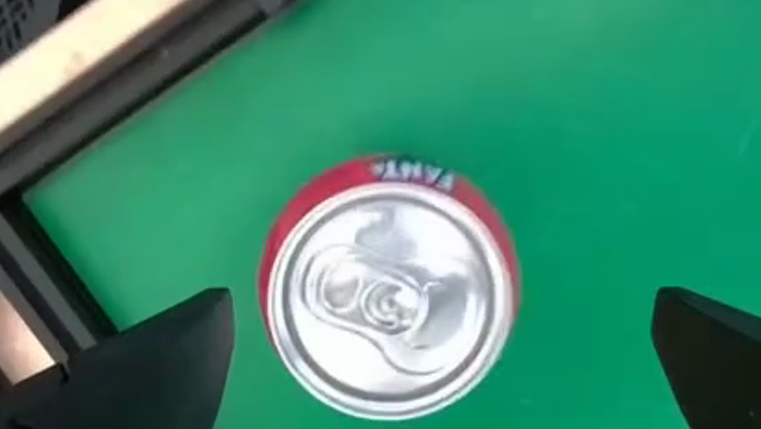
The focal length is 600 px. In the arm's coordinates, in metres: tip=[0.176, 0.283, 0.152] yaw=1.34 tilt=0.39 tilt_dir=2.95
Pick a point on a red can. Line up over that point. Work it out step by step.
Red can: pixel (390, 289)
Spot straight below the gripper: (438, 303)
Gap right in the picture ~ -0.010 m
Gap up in the picture ~ 0.004 m
Picture right, in the arm's axes = (cos(yaw), sin(yaw)) = (cos(1.34), sin(1.34)) = (0.229, 0.973)
Picture up, in the arm's axes = (-sin(yaw), cos(yaw)) = (-0.973, 0.229)
Move = gap right * picture right + gap up * picture up = -0.010 * (0.229, 0.973) + 0.004 * (-0.973, 0.229) = (-0.006, -0.009) m
Target = tip + move = (0.176, 0.283) + (-0.006, -0.009) = (0.170, 0.274) m
Distance to move = sqrt((-0.006)**2 + (-0.009)**2) = 0.011 m
Lined up before moving (within 0.02 m)? 0.011 < 0.02, so yes
